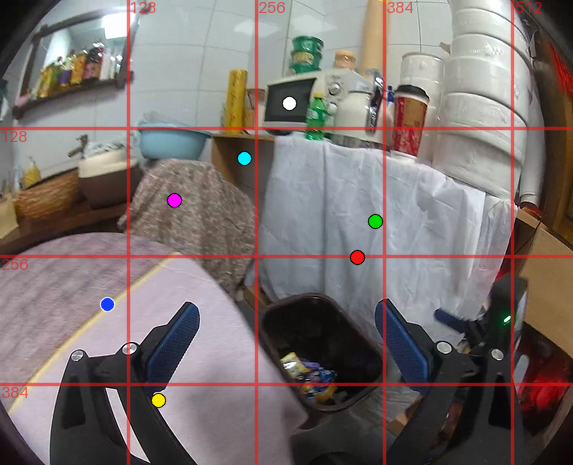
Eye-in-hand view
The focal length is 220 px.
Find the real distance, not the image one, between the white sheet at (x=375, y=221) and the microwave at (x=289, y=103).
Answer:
It's about 0.599 m.
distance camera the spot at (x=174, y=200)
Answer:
I'd estimate 0.719 m.
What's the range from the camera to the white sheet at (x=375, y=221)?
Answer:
Its depth is about 0.462 m.
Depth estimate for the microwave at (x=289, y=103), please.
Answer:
About 0.744 m from the camera.
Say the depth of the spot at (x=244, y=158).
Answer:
Its depth is about 1.237 m.
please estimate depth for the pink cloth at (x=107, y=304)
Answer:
Somewhere near 0.235 m.
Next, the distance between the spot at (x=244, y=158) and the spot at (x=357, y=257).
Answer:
Looks like 1.001 m.
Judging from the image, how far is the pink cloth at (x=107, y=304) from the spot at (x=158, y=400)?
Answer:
Looks like 0.176 m.
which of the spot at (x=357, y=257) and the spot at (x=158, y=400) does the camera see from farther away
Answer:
The spot at (x=357, y=257).
